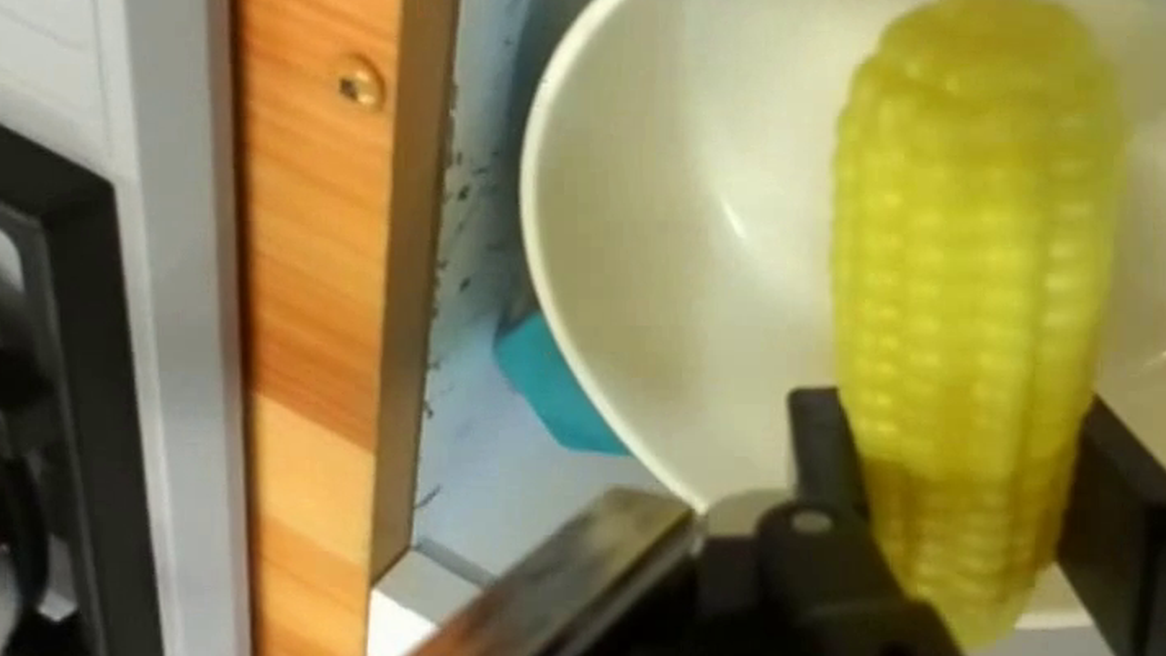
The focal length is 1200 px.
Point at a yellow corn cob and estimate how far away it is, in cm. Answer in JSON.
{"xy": [982, 123], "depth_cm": 12.9}
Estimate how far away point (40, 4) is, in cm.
15.4
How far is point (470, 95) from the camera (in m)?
0.175
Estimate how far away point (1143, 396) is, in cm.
19.3
